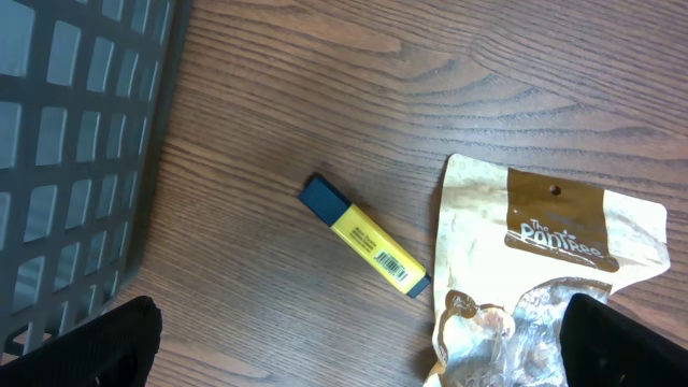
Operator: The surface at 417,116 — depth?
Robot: approximately 25.5 cm
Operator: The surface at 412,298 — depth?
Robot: approximately 27.4 cm
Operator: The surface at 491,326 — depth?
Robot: approximately 24.5 cm
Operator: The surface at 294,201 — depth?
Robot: approximately 27.1 cm
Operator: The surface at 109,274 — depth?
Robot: approximately 23.2 cm
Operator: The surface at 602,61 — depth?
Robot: approximately 23.9 cm
